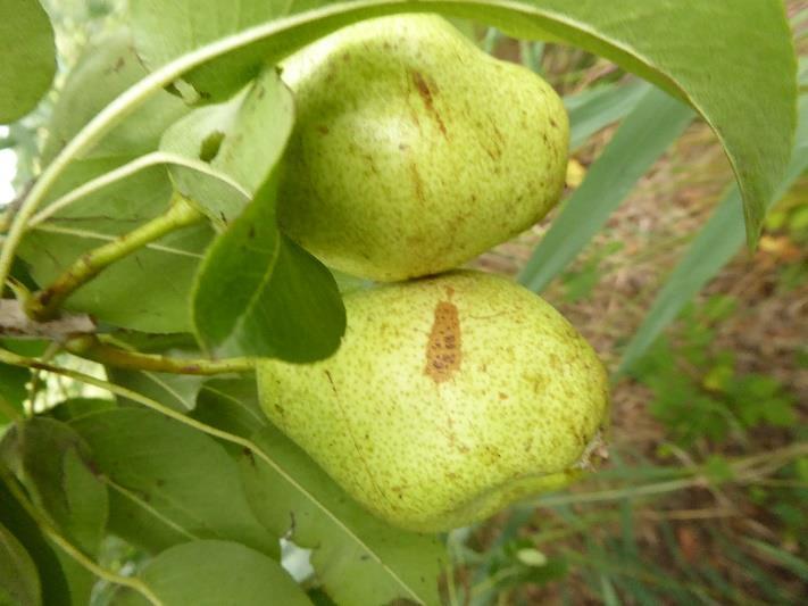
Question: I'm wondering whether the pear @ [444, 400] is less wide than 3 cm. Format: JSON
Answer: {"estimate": false}

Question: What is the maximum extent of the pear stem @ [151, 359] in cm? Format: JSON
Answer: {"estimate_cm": 4.2}

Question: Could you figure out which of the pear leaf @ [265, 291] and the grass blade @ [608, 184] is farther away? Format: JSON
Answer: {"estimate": "grass blade"}

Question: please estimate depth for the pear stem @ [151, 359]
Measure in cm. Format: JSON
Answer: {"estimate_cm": 28.5}

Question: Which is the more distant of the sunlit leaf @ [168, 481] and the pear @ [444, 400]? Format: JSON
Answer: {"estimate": "sunlit leaf"}

